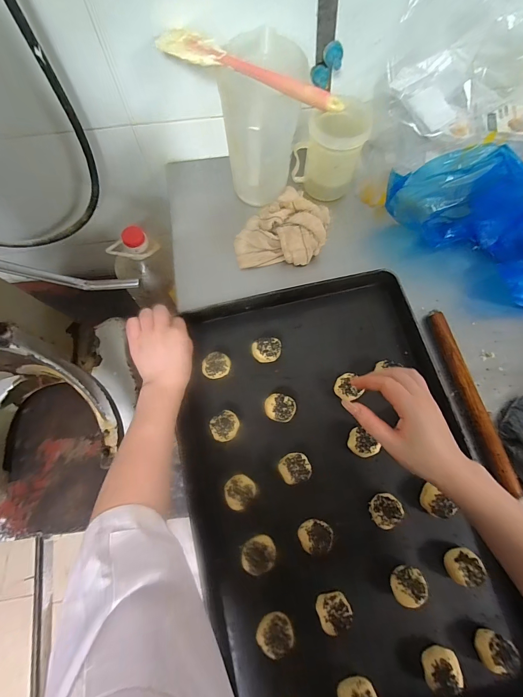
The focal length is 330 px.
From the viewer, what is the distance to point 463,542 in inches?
18.13

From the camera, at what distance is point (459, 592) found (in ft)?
1.460

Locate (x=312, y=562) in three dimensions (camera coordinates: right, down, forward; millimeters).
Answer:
(73, 310, 478)

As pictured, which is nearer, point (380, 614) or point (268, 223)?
point (380, 614)

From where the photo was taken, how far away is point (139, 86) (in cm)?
52.2

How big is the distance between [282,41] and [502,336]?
0.567 metres

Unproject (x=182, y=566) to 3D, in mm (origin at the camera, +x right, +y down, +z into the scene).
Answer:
(-74, 205, 310)

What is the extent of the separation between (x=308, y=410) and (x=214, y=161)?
53.1cm

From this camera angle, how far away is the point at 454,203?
1.740 feet

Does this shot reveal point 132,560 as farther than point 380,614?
No

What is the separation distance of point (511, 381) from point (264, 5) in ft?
2.209

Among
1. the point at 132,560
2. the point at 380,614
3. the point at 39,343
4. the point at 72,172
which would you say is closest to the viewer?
the point at 132,560

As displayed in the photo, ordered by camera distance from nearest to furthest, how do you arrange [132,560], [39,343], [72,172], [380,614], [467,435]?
1. [132,560]
2. [380,614]
3. [467,435]
4. [39,343]
5. [72,172]

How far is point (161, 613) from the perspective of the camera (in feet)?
0.890

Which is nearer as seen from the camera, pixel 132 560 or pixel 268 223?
pixel 132 560

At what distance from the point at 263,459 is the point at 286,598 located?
0.185 metres

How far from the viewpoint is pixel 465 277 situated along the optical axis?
0.590 metres

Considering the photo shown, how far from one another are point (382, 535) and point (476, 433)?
0.208 metres

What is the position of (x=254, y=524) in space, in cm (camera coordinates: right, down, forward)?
(-1.1, 25.6, 47.9)

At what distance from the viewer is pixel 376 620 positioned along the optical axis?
1.468 feet

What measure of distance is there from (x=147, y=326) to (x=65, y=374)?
24.4cm

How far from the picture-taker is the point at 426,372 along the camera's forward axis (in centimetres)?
51.7

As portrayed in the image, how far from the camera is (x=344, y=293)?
22.32 inches
